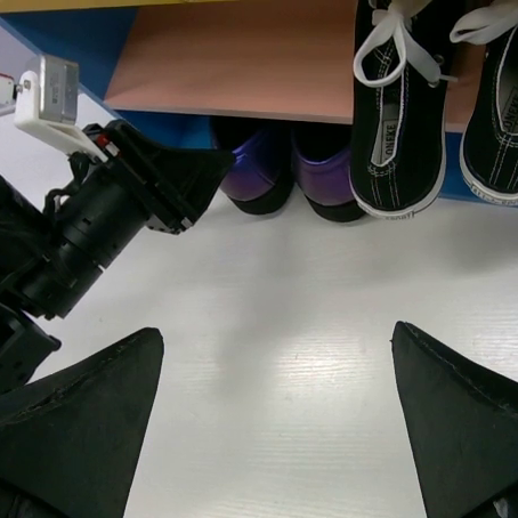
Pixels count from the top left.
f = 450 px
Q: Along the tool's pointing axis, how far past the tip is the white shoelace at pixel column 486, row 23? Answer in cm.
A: That'd be 17.9 centimetres.
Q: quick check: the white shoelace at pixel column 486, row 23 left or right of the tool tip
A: Right!
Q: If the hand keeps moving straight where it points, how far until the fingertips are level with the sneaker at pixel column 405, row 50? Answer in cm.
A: Roughly 18.3 centimetres ahead of the tips.
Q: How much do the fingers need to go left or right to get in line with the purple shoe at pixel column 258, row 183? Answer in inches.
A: Probably 1.1 inches left.
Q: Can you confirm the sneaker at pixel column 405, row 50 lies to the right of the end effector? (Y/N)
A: Y
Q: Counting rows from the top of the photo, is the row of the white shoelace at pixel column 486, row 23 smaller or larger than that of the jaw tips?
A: The row number is smaller for the white shoelace at pixel column 486, row 23.
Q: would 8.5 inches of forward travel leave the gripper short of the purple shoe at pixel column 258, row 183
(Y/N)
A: Y
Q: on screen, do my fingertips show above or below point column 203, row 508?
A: In the photo, the fingertips are above point column 203, row 508.
